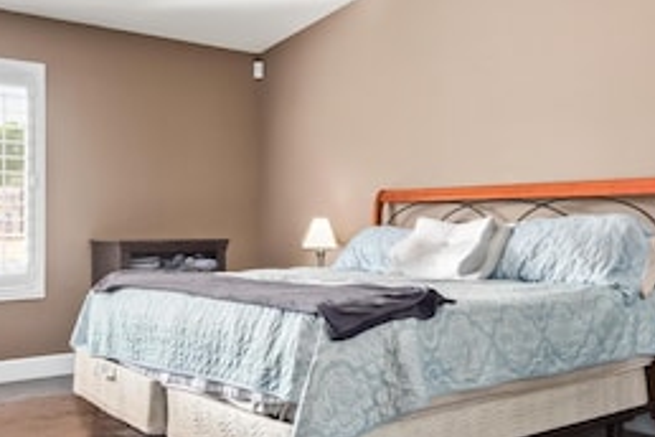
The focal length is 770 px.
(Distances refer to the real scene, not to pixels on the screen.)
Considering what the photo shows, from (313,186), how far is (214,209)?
86cm

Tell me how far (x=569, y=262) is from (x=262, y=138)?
3.37m

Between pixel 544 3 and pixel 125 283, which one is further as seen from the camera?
pixel 544 3

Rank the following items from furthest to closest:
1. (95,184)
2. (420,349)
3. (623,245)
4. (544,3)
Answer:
1. (95,184)
2. (544,3)
3. (623,245)
4. (420,349)

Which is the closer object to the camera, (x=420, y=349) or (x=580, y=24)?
(x=420, y=349)

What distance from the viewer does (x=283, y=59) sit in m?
6.45

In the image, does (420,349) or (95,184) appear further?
(95,184)

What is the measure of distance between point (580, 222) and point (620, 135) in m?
0.57

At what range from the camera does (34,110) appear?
17.5ft

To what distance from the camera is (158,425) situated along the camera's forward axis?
11.3 feet

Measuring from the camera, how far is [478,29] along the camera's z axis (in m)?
4.93

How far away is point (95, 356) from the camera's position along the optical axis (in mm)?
3966

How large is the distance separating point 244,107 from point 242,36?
2.11ft

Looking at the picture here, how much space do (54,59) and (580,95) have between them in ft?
11.7

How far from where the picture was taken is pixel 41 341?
17.7ft

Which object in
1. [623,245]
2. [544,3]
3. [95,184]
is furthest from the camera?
[95,184]

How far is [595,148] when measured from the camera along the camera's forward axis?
4.36m

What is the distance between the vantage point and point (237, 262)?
6545 millimetres

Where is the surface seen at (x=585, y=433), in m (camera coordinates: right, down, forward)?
(1.17, 0.99, 3.68)

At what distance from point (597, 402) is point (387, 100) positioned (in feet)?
8.67

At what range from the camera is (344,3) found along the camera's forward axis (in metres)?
5.84

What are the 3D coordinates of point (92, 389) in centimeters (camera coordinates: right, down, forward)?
(-124, 90, 399)

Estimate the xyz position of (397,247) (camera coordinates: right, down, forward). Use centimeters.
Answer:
(40, 17, 467)
